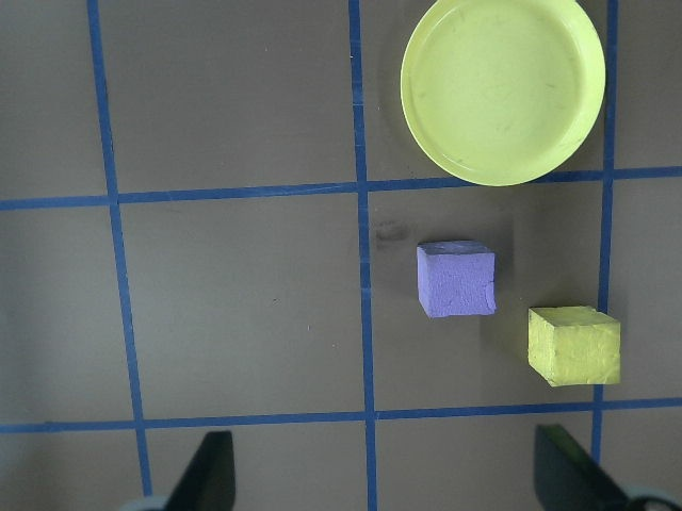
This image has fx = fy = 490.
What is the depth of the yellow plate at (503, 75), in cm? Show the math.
True size ≈ 18.3 cm
Edge pixels: (401, 92), (602, 92)
Apparent size = 602 - 401 = 201 px
Distance from the camera = focal length · true size / apparent size = 490 · 18.3 / 201 = 44.6 cm
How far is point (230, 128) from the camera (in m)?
0.47
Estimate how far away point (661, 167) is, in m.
0.48
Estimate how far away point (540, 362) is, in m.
0.47
